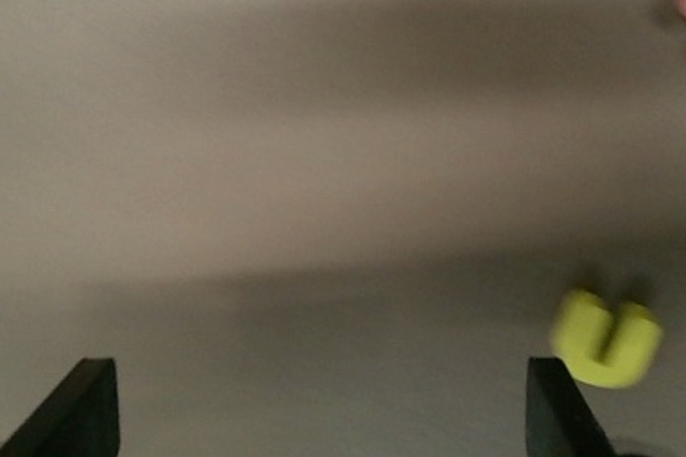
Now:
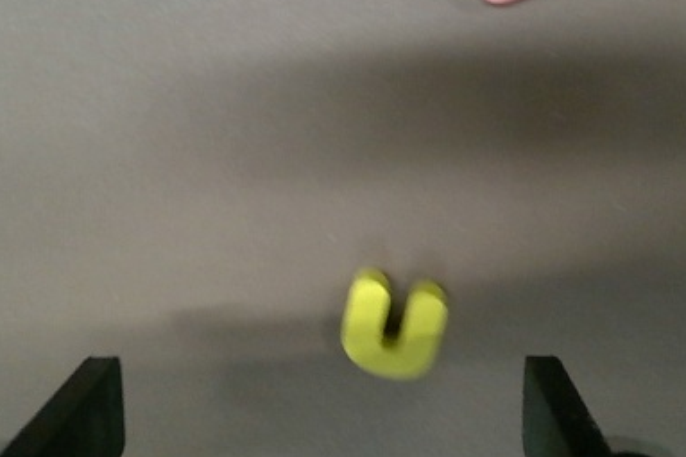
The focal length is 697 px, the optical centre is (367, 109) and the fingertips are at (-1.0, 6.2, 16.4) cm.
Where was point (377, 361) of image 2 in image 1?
[585, 369]
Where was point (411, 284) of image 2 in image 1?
[620, 306]
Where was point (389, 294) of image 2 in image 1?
[607, 316]
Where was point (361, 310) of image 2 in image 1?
[574, 327]
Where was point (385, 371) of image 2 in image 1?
[593, 379]
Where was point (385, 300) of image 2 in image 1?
[603, 321]
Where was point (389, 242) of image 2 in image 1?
[605, 268]
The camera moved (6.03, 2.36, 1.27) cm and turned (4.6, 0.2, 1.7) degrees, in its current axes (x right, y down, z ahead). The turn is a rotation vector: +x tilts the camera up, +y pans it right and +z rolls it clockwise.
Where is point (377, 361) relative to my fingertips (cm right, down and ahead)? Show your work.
Same point in image 1: (585, 369)
Lens distortion: small
Without the rotation = (585, 369) rotated by (-4.6, -0.2, -1.7) degrees = (598, 428)
Parallax in x = 598 - 377 = 221 px
Pixels from centre = 598 - 367 = 231 px
Depth = (focal length × move right - pixels from centre × move ahead) / parallax = (697 × 6.03 - 231 × 1.27) / 221 = (4202.91 - 293.37) / 221 = 3909.54 / 221 = 17.7 cm
Right of the camera = (x - centre x) × depth / focal length = (377 - 367) × 17.7 / 697 = 0.3 cm
Down from the camera = (y - centre y) × depth / focal length = (361 - 109) × 17.7 / 697 = 6.4 cm
Offset = (right, down, depth) - fingertips = (0.3, 6.4, 17.7) - (-1.0, 6.2, 16.4) = (1.3, 0.2, 1.3) cm
Between the fingers? maybe
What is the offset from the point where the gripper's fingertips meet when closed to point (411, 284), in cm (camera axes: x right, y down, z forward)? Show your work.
Same point in image 1: (620, 306)
Lens distortion: small
Without the rotation = (620, 306) rotated by (-4.6, -0.2, -1.7) degrees = (631, 360)
Parallax in x = 631 - 411 = 220 px
Pixels from centre = 631 - 367 = 264 px
Depth = (focal length × move right - pixels from centre × move ahead) / parallax = (697 × 6.03 - 264 × 1.27) / 220 = (4202.91 - 335.28) / 220 = 3867.63 / 220 = 17.6 cm
Right of the camera = (x - centre x) × depth / focal length = (411 - 367) × 17.6 / 697 = 1.1 cm
Down from the camera = (y - centre y) × depth / focal length = (284 - 109) × 17.6 / 697 = 4.4 cm
Offset = (right, down, depth) - fingertips = (1.1, 4.4, 17.6) - (-1.0, 6.2, 16.4) = (2.1, -1.8, 1.2) cm
Between the fingers? maybe
